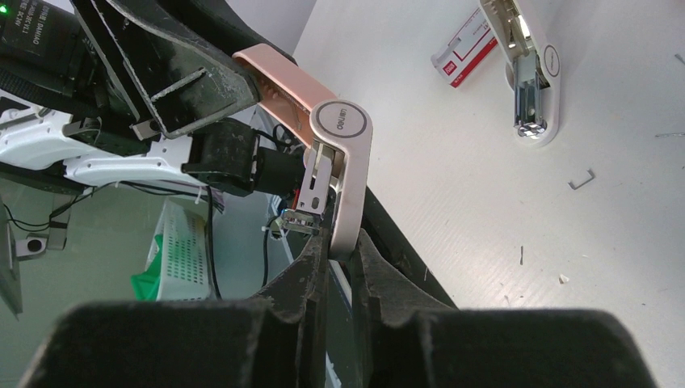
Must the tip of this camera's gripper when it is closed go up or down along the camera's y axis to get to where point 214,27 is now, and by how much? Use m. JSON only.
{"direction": "up", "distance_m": 0.104}

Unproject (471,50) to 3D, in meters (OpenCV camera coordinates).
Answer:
(0.103, -0.118, 0.283)

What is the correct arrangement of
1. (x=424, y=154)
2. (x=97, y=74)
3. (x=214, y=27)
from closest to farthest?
(x=214, y=27) → (x=97, y=74) → (x=424, y=154)

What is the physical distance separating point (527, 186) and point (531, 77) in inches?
2.87

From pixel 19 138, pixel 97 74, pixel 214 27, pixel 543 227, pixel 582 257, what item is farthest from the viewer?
pixel 19 138

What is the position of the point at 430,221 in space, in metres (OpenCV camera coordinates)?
(0.073, 0.023, 0.301)

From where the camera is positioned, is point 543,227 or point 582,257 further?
point 543,227

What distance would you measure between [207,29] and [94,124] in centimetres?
18.5

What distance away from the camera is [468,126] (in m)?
0.288

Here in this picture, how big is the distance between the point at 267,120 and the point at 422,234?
0.457 meters

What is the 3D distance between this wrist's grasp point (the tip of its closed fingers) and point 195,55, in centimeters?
11.2

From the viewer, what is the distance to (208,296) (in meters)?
0.747

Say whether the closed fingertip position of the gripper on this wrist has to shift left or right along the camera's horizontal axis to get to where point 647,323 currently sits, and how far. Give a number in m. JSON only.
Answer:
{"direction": "right", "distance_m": 0.031}

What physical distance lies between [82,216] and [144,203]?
167 millimetres

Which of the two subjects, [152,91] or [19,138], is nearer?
[152,91]

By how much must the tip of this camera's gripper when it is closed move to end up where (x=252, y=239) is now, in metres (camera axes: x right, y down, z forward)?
(-0.163, 0.063, 0.466)

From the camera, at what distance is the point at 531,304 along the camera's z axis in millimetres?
219

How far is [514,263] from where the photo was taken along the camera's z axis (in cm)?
23.3

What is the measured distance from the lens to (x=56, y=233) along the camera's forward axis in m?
0.745

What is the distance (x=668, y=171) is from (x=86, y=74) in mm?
366

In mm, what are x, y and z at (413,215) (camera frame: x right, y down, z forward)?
(62, 19, 318)

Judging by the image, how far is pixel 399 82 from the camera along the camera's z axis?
0.373m

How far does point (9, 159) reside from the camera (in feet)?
1.333

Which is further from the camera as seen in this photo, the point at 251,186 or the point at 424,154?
the point at 251,186

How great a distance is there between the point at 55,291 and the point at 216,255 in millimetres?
696

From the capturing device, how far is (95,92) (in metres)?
0.269

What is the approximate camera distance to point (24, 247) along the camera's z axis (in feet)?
2.381
